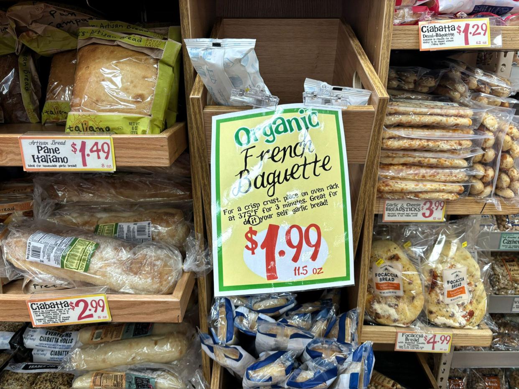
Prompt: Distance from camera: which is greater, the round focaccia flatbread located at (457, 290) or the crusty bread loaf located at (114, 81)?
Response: The round focaccia flatbread lies farther out.

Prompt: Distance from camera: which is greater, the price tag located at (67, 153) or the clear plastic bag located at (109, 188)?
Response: The clear plastic bag lies farther out.

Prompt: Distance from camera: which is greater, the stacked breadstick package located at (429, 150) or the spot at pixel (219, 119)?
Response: The stacked breadstick package located at (429, 150) lies farther out.

